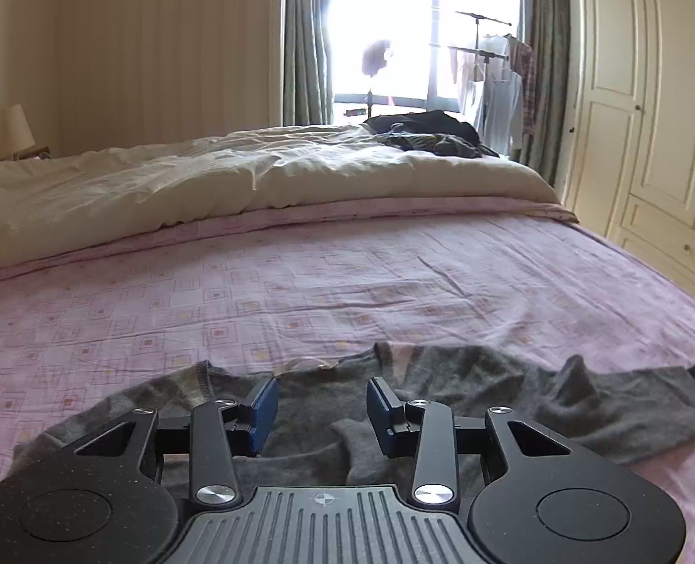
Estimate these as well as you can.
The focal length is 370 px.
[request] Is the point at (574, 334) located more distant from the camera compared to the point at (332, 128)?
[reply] no
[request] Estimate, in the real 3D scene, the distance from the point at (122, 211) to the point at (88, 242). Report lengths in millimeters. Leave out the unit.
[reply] 82
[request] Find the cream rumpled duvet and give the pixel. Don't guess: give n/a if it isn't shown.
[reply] (179, 189)
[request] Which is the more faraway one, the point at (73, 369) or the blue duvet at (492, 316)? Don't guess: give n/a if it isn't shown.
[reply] n/a
